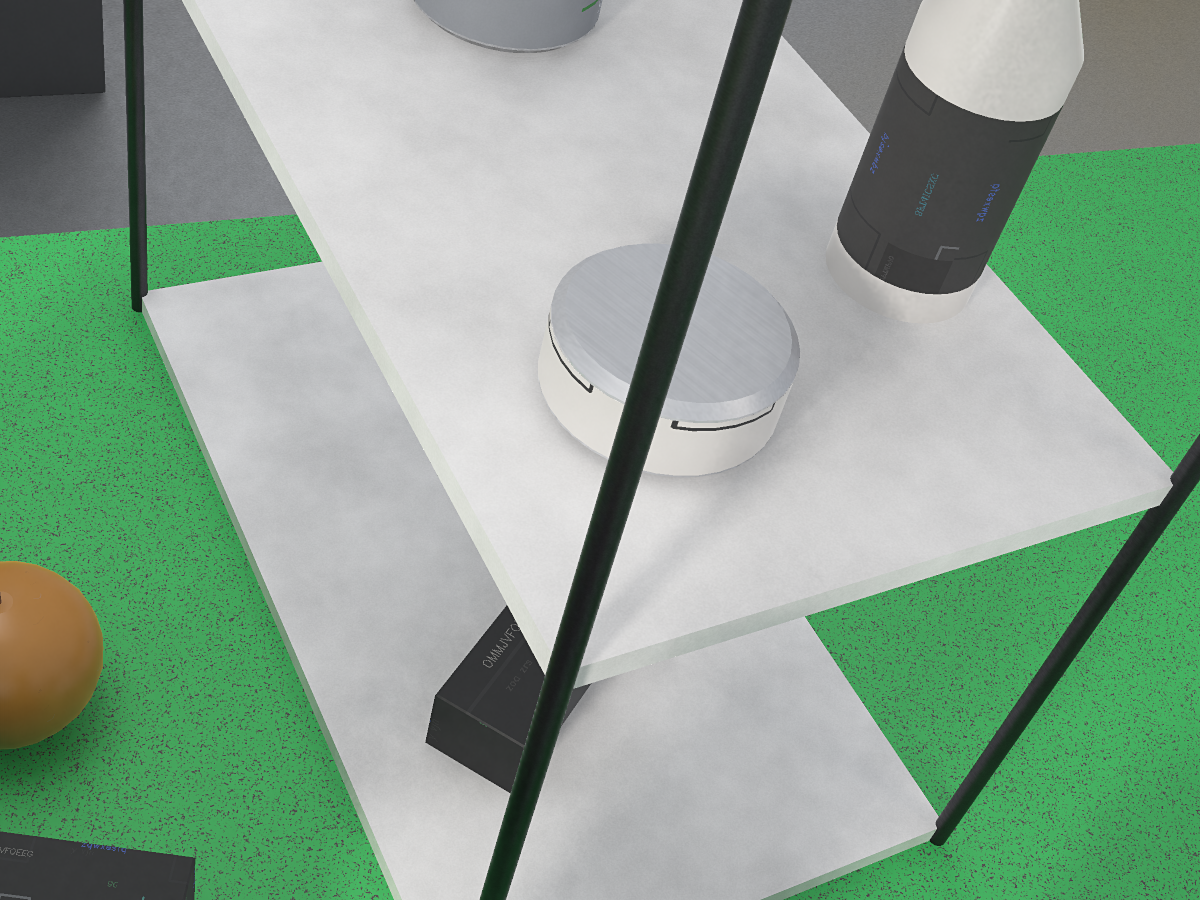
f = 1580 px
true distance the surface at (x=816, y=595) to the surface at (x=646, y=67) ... 287 millimetres
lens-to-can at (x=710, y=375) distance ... 507 millimetres
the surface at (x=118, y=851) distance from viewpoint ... 602 millimetres
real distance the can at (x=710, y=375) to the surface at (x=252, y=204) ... 1801 millimetres
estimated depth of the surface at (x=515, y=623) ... 727 millimetres
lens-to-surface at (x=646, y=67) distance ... 686 millimetres
